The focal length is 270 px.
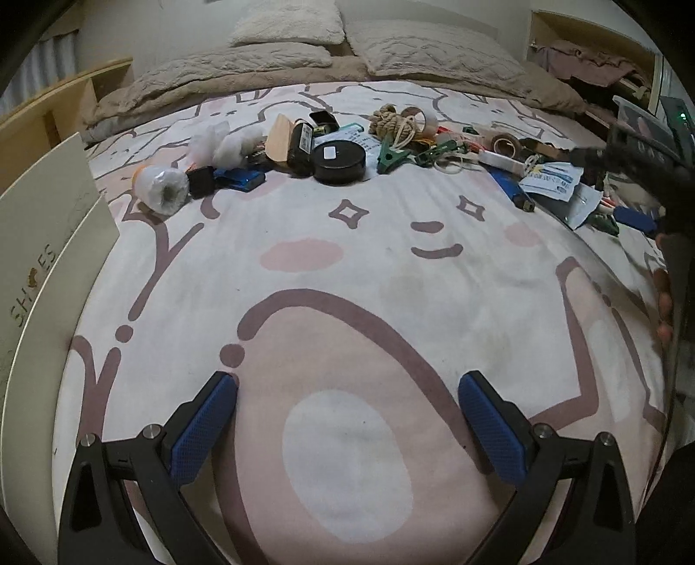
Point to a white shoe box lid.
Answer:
(38, 244)

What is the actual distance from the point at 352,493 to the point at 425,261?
0.12m

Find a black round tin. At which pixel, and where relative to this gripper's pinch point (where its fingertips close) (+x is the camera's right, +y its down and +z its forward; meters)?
[339,161], offset (-0.004, -0.148, 0.069)

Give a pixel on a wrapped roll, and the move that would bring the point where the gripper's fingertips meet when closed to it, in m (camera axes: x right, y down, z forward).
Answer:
[162, 188], offset (-0.158, -0.131, 0.047)

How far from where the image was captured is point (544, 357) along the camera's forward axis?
106mm

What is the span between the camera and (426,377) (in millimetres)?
106

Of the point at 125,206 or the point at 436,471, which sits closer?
the point at 436,471

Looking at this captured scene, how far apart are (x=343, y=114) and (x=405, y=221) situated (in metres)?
0.29

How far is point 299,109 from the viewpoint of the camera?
368 mm

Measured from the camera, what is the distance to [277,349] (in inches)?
4.59

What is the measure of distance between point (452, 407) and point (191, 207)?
0.24 meters

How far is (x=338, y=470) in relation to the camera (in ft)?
0.28

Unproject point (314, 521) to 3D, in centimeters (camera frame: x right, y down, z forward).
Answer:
(-1.1, 7.9, 7.0)

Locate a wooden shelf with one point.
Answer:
(56, 113)

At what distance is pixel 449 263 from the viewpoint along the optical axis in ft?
0.49

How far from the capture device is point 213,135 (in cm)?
18.9

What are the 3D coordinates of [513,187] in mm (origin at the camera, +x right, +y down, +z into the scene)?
(171, -114, 216)

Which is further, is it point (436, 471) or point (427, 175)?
point (427, 175)

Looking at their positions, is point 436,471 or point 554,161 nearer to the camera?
point 436,471

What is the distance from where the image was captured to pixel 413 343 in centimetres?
11.7
